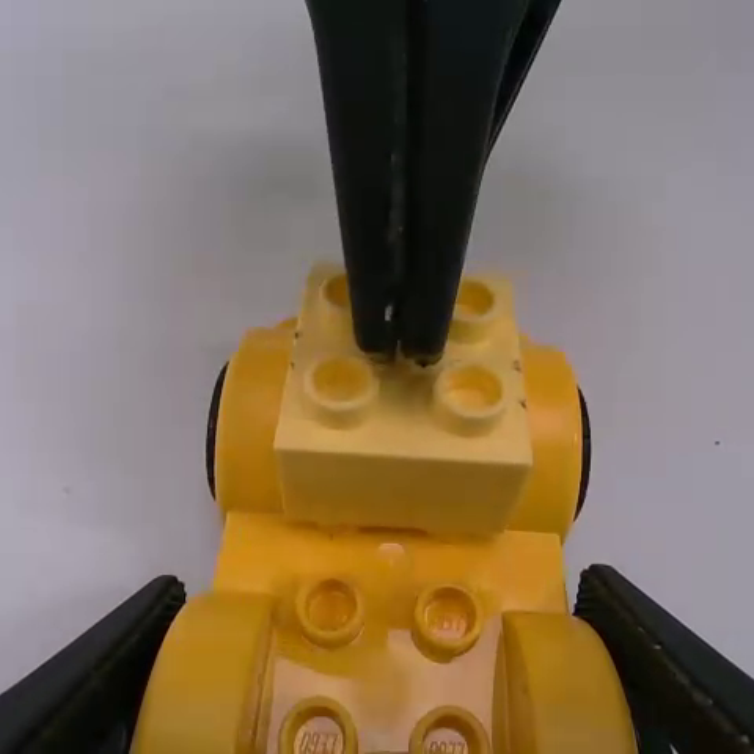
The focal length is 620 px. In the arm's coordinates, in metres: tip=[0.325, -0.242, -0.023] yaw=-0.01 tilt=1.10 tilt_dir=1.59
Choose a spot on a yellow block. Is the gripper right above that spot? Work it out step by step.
Yellow block: pixel (404, 446)
Where the gripper would land: (381, 605)
Gap right in the picture ≈ 0.005 m
Gap up in the picture ≈ 0.012 m
Picture right, in the arm's axes = (cos(yaw), sin(yaw)) = (cos(-0.01), sin(-0.01)) = (1.000, -0.010)
Picture up, in the arm's axes = (-sin(yaw), cos(yaw)) = (0.010, 1.000)
Move = gap right × picture right + gap up × picture up = 0.005 × (1.000, -0.010) + 0.012 × (0.010, 1.000) = (0.005, 0.012) m
Goal = tip + move = (0.325, -0.242) + (0.005, 0.012) = (0.330, -0.230) m
Length of the move = √(0.005² + 0.012²) = 0.013 m
Lined up (within 0.02 m)? 0.013 < 0.02, so yes
